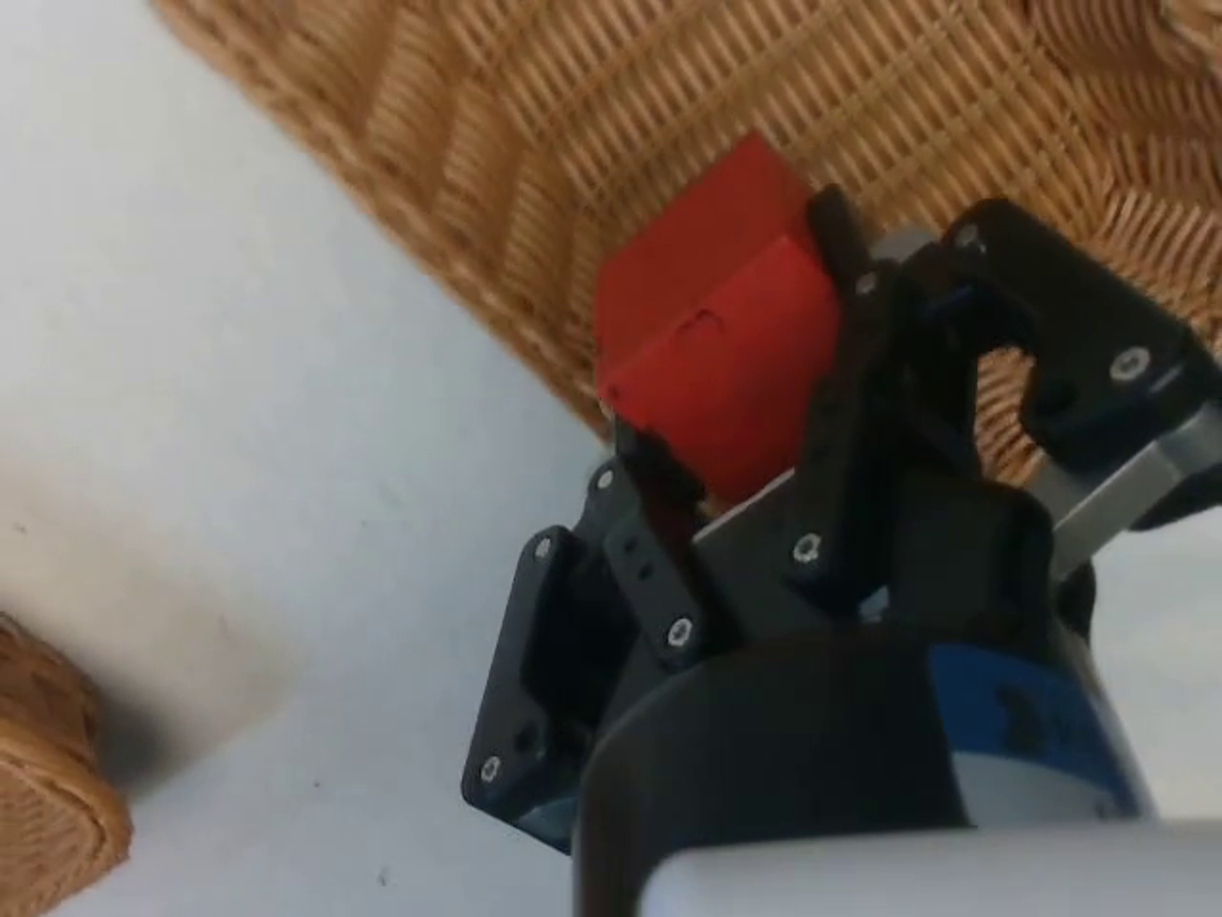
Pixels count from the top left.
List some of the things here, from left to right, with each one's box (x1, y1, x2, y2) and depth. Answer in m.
wicker basket: [0, 615, 132, 917]; 0.464 m
wicker basket: [155, 0, 1222, 424]; 0.324 m

